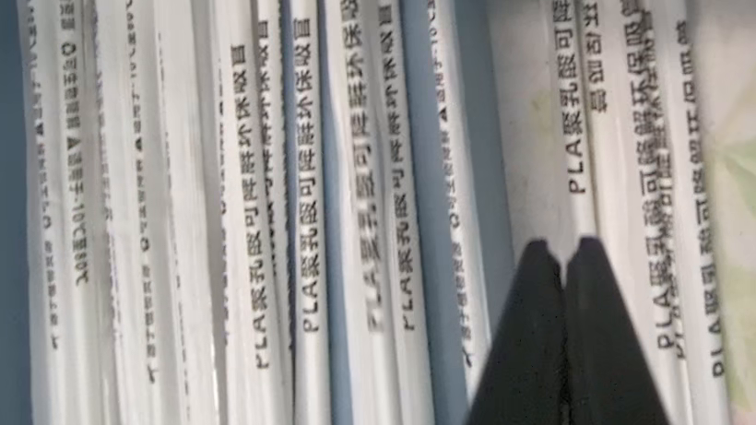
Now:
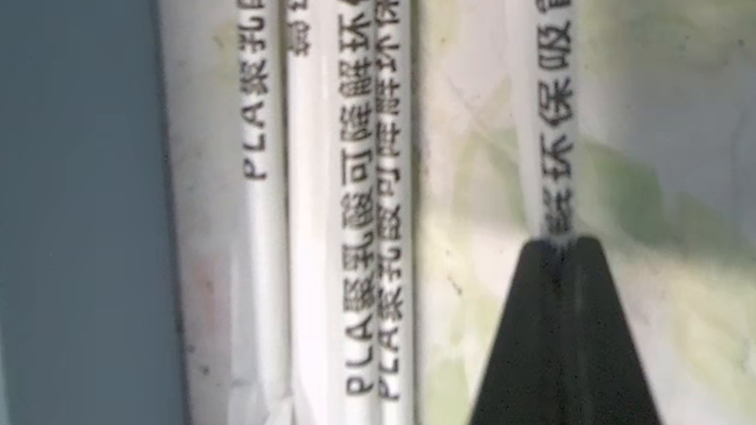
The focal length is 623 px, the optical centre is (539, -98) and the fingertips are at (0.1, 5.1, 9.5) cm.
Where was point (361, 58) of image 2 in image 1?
[646, 109]
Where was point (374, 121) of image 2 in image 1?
[655, 152]
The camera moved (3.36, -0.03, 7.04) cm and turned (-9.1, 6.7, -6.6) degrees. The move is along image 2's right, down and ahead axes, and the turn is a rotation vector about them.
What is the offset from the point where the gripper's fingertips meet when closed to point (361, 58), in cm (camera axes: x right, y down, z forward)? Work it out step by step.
In image 1: (646, 109)
Lens distortion: small
With the camera's turn undone = (646, 109) rotated by (9.1, -6.7, 6.6) degrees = (552, 8)
Shift in x = 552 - 361 = 191 px
Pixels from centre = 552 - 539 = 13 px
Depth = (focal length · move right - pixels from centre · move ahead) / shift = (623 · 3.36 - 13 · 7.04) / 191 = (2093.28 - 91.52) / 191 = 2001.76 / 191 = 10.5 cm
Right of the camera = (x - centre x) · depth / focal length = (361 - 539) · 10.5 / 623 = -3.0 cm
Down from the camera = (y - centre y) · depth / focal length = (58 - (-98)) · 10.5 / 623 = 2.6 cm
Offset = (right, down, depth) - fingertips = (-3.0, 2.6, 10.5) - (0.1, 5.1, 9.5) = (-3.1, -2.5, 1.0) cm
Between the fingers? no
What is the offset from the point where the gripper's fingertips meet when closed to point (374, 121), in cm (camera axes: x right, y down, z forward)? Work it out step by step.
In image 1: (655, 152)
Lens distortion: small
With the camera's turn undone = (655, 152) rotated by (9.1, -6.7, 6.6) degrees = (555, 48)
Shift in x = 555 - 374 = 181 px
Pixels from centre = 555 - 539 = 16 px
Depth = (focal length · move right - pixels from centre · move ahead) / shift = (623 · 3.36 - 16 · 7.04) / 181 = (2093.28 - 112.64) / 181 = 1980.64 / 181 = 10.9 cm
Right of the camera ≈ -2.9 cm
Down from the camera ≈ 3.6 cm
Offset = (right, down, depth) - fingertips = (-2.9, 3.6, 10.9) - (0.1, 5.1, 9.5) = (-3.0, -1.5, 1.4) cm
Between the fingers? no
